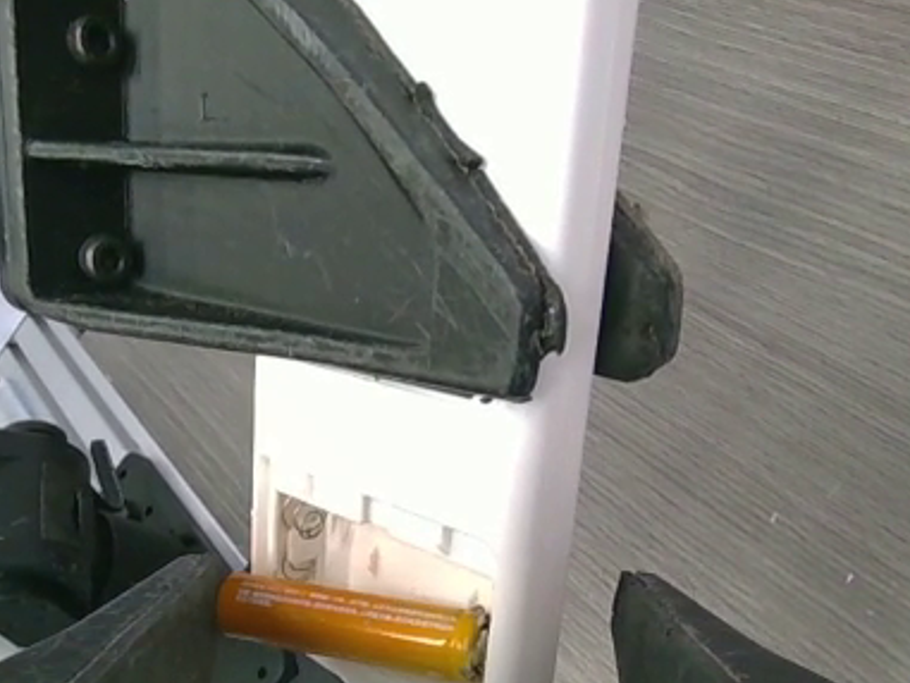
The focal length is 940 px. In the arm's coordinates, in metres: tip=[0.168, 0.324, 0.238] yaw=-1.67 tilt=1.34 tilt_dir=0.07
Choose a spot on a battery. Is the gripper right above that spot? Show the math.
Battery: pixel (426, 641)
Going straight down, the gripper lands at: (416, 587)
Error right in the picture ≈ 0.015 m
Error up in the picture ≈ -0.015 m
Picture right, in the arm's axes = (cos(yaw), sin(yaw)) = (cos(-1.67), sin(-1.67)) = (-0.099, -0.995)
Picture up, in the arm's axes = (-sin(yaw), cos(yaw)) = (0.995, -0.099)
Move = error right × picture right + error up × picture up = 0.015 × (-0.099, -0.995) + (-0.015) × (0.995, -0.099) = (-0.016, -0.013) m
Target = tip + move = (0.168, 0.324) + (-0.016, -0.013) = (0.152, 0.311) m
Distance to move = √((-0.016)² + (-0.013)²) = 0.021 m
Lined up (within 0.02 m)? 0.021 ≥ 0.02, so no
